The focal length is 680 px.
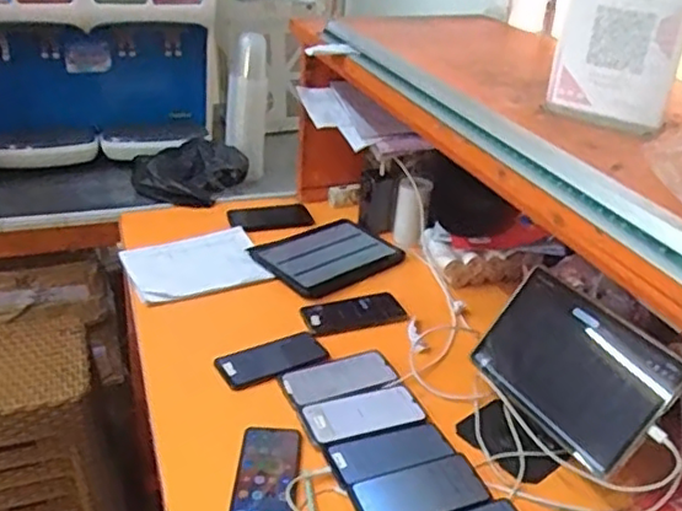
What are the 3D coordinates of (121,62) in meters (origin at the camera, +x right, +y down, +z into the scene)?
(-0.514, -0.452, 1.586)

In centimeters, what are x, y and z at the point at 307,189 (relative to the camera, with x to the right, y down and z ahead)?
(-7.0, -13.7, 142.5)

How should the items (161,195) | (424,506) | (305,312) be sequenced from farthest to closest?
(161,195)
(305,312)
(424,506)

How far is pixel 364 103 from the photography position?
4.160 feet

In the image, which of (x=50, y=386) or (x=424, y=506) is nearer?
(x=424, y=506)

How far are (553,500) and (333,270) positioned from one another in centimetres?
60.9

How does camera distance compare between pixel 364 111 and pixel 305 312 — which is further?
pixel 364 111

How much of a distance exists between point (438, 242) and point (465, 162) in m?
0.155

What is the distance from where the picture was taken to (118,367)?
1749 millimetres

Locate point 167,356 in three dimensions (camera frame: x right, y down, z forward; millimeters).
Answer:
(-294, 172, 1154)

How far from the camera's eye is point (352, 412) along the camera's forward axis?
0.954m

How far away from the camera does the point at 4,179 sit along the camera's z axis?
1378 mm

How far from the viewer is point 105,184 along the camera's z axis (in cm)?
148.3

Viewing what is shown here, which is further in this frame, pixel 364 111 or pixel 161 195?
pixel 161 195

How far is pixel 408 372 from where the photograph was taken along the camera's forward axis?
101.9cm

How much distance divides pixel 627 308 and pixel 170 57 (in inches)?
46.08

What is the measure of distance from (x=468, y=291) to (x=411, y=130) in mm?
315

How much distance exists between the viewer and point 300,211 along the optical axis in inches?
58.36

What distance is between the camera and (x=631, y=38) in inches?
32.32

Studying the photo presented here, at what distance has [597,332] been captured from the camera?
0.886 meters

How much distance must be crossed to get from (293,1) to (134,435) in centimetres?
116.5

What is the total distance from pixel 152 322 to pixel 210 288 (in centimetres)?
12.9

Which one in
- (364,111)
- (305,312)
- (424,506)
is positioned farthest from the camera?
(364,111)
